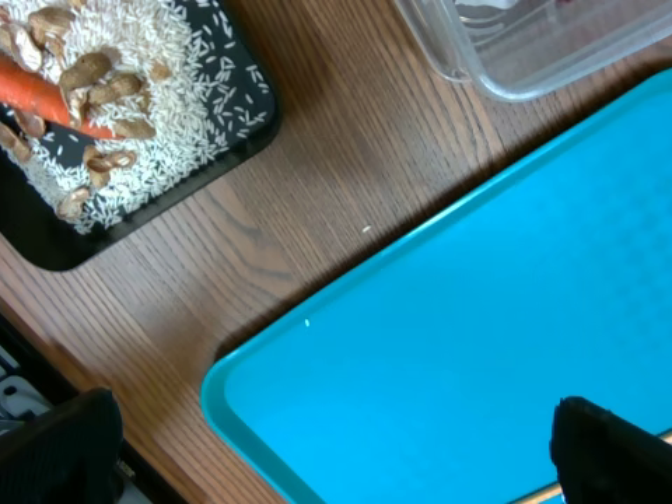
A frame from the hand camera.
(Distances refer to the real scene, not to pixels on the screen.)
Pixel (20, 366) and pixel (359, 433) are 257 mm apart.
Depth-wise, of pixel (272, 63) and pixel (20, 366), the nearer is pixel (272, 63).
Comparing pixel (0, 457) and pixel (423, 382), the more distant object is pixel (423, 382).
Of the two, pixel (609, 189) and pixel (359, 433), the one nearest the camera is pixel (609, 189).
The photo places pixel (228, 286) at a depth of 323 mm.
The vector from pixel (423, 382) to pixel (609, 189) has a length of 187 mm.
